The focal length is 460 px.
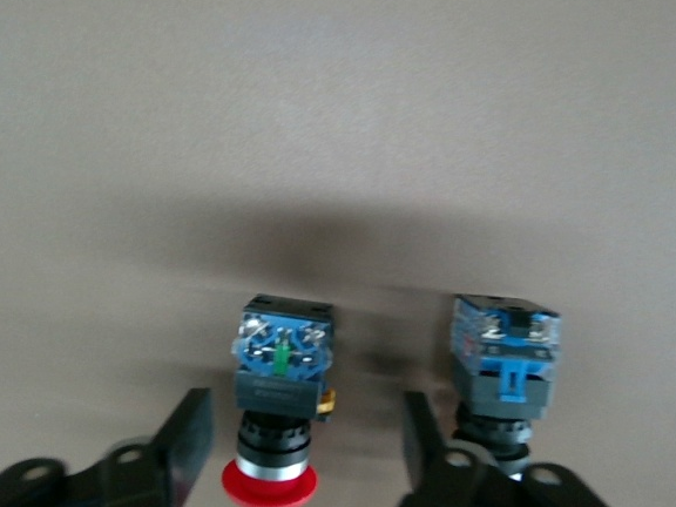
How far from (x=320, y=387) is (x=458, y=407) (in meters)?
0.056

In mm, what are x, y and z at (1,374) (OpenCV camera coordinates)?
(-149, 54, 200)

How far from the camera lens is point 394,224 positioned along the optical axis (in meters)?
0.187

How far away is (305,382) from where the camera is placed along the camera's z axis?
0.546 feet

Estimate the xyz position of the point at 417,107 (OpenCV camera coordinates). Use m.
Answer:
(0.031, -0.058, 0.179)

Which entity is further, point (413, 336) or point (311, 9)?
point (413, 336)

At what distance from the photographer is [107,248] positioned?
0.624 feet

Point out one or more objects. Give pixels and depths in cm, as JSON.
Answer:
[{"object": "button", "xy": [277, 417], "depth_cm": 17.4}]

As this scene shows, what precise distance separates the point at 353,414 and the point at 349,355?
0.028 meters

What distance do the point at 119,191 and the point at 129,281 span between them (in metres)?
0.038

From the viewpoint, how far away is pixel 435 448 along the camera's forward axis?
4.68 inches

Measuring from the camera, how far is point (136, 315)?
0.195m

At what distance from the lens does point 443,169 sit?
0.183 m

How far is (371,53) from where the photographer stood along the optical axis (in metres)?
0.176

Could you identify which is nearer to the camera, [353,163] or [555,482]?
[555,482]

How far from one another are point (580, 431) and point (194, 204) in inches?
7.66

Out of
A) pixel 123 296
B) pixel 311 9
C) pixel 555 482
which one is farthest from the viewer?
pixel 123 296

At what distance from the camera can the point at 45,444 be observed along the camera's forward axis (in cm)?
20.5
